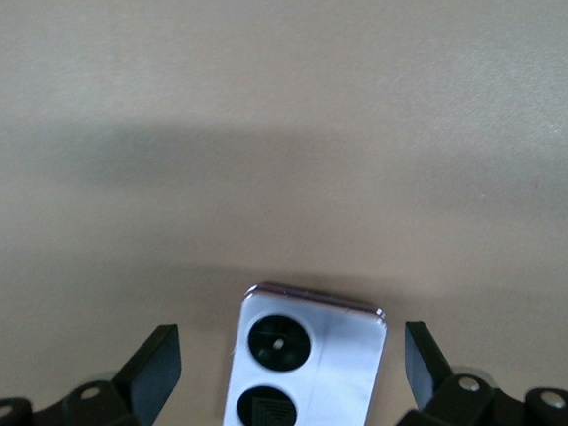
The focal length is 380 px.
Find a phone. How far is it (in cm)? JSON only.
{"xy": [310, 346], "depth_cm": 18.6}
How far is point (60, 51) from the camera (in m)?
0.186
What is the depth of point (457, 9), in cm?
17.3
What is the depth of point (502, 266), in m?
0.190
